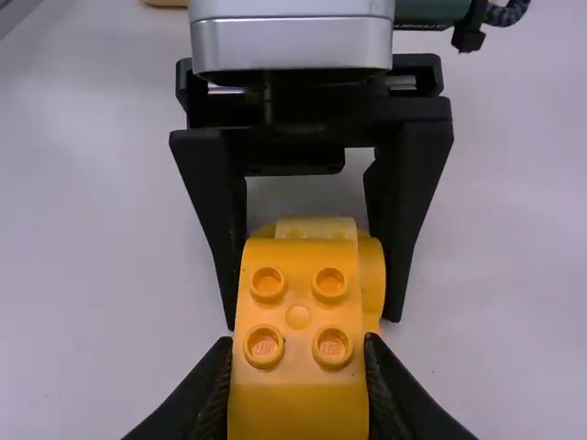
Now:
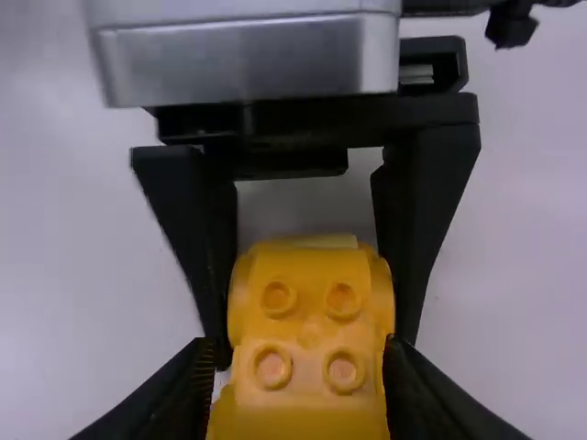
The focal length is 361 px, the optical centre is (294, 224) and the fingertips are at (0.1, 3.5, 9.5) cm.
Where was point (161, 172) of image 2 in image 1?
[197, 154]
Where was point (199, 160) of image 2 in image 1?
[229, 143]
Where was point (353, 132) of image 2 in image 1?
[351, 126]
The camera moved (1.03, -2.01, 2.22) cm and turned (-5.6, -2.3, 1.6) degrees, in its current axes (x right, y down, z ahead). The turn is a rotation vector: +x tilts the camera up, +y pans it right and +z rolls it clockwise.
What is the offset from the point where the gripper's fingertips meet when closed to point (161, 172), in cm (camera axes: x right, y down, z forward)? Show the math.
Same point in image 1: (197, 154)
Lens distortion: small
Without the rotation = (197, 154) rotated by (5.6, 2.3, -1.6) degrees = (208, 120)
Parallax in y = 120 − 172 = -52 px
Pixels from centre = 120 − 224 = -104 px
Depth = (focal length × move down − pixels from centre × move ahead) / parallax = (361 × (-2.01) − (-104) × 2.22) / (-52) = (-725.61 − (-230.88)) / (-52) = -494.73 / (-52) = 9.5 cm
Right of the camera = (x − centre x) × depth / focal length = (161 − 294) × 9.5 / 361 = -3.5 cm
Down from the camera = (y − centre y) × depth / focal length = (172 − 224) × 9.5 / 361 = -1.4 cm
From the fingertips = (right, down, depth) − fingertips = (-3.5, -1.4, 9.5) − (0.1, 3.5, 9.5) = (-3.6, -4.9, 0.0) cm
Is that point where the fingertips would close? no
